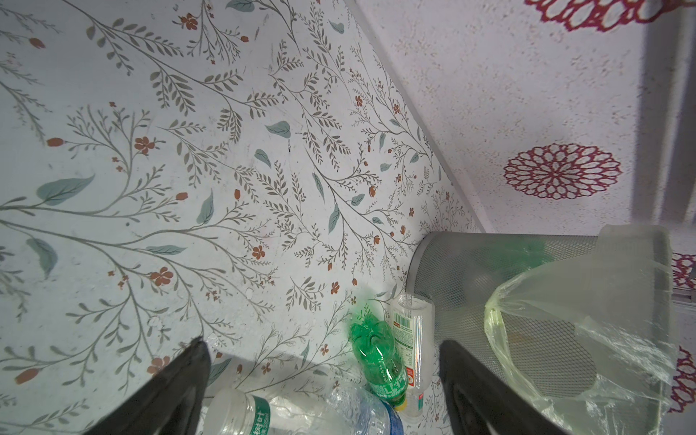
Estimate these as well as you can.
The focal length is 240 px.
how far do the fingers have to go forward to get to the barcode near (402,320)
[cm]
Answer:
around 21.0 cm
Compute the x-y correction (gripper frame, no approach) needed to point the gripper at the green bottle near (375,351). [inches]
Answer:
right by 2.7 in / down by 8.3 in
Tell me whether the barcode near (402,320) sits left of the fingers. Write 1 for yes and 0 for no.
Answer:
0
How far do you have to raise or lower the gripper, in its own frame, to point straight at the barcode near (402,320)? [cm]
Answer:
down by 22.3 cm
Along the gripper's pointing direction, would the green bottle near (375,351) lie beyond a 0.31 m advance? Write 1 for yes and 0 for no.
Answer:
0
